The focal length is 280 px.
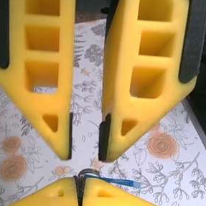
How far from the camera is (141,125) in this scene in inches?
3.61

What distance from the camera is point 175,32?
88 mm

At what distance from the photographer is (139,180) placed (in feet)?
1.149

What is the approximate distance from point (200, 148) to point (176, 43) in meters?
0.315

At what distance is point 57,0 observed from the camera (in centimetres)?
8.7

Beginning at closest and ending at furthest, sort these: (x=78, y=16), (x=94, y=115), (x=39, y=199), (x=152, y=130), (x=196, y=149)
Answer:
(x=39, y=199)
(x=196, y=149)
(x=152, y=130)
(x=94, y=115)
(x=78, y=16)

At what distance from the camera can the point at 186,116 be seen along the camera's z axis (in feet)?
1.363

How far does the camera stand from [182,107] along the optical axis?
1.400 ft

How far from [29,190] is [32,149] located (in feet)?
0.202

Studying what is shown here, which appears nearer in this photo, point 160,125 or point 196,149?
point 196,149

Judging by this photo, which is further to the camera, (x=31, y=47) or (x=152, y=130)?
(x=152, y=130)

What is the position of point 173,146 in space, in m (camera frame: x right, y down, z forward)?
(0.092, 0.057, 0.381)

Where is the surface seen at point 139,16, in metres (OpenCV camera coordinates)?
(0.012, -0.030, 0.096)

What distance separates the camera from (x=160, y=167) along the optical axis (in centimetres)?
36.1

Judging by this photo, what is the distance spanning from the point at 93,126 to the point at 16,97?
33.0cm

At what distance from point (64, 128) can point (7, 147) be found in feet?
1.106

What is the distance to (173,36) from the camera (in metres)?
0.089

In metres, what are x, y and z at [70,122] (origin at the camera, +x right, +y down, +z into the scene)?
(-0.010, 0.006, 0.090)

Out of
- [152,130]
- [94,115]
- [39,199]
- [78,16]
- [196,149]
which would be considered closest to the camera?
[39,199]

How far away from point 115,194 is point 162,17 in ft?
0.189

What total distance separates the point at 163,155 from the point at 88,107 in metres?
0.134

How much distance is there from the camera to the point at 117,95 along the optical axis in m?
0.089

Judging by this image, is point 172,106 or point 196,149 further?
point 196,149
